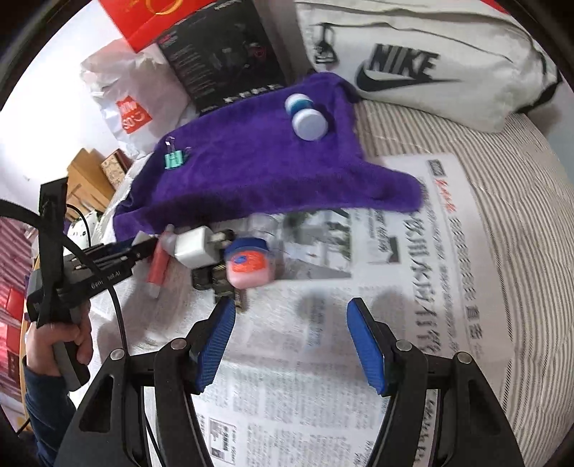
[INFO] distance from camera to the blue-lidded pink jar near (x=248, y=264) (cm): 16.0
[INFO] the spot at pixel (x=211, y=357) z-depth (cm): 7.7
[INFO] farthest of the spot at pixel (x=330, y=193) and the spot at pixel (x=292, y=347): spot at pixel (x=330, y=193)
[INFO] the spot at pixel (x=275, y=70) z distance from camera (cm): 31.2
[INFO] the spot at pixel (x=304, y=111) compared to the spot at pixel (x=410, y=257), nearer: spot at pixel (x=410, y=257)
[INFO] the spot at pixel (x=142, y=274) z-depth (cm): 22.2
